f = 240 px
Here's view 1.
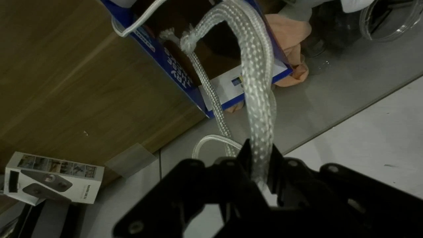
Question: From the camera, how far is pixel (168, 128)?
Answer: roughly 73.2 cm

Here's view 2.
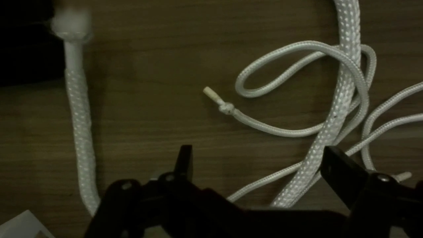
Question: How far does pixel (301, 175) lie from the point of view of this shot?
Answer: roughly 21.8 cm

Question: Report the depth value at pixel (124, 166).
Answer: roughly 22.5 cm

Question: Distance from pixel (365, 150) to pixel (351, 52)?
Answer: roughly 9.7 cm

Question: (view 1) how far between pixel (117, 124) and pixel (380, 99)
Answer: roughly 63.5 cm

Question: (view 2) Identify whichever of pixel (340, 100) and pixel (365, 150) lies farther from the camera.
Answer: pixel (365, 150)

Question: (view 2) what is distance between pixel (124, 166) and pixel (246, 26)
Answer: roughly 16.3 cm

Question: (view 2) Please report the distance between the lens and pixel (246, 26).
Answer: roughly 19.2 cm

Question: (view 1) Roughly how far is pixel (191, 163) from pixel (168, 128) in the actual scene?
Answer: roughly 62.0 cm

